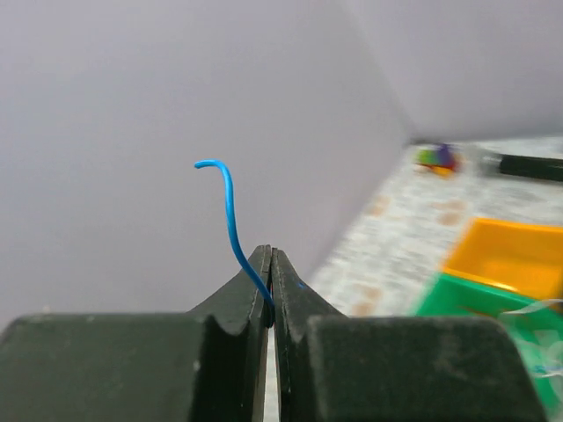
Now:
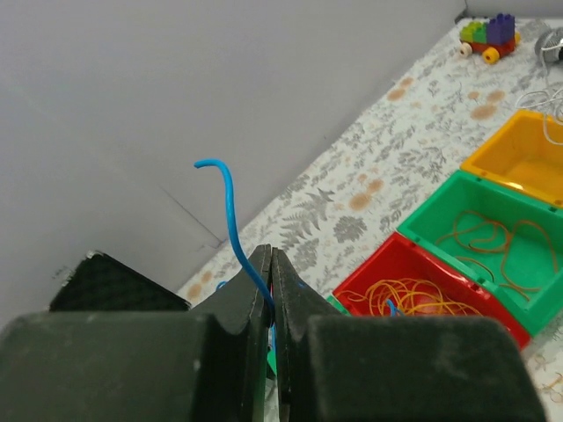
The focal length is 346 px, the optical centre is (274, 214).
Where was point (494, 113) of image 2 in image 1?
[457, 219]
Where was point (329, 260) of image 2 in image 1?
hidden
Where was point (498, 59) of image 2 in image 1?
[450, 175]
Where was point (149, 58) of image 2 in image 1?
[165, 209]
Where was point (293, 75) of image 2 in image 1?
[284, 205]
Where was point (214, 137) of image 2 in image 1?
[222, 266]
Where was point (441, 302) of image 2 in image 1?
hidden
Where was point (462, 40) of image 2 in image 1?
[417, 163]
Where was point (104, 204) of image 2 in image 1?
hidden
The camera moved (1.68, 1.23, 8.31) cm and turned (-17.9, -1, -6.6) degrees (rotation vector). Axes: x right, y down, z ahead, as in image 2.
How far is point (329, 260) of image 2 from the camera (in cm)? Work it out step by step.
Match in image 1: hidden, so can't triangulate
Estimated depth ≈ 58.8 cm
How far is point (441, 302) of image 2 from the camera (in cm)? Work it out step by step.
Match in image 1: hidden, so can't triangulate
Estimated depth ≈ 43.7 cm
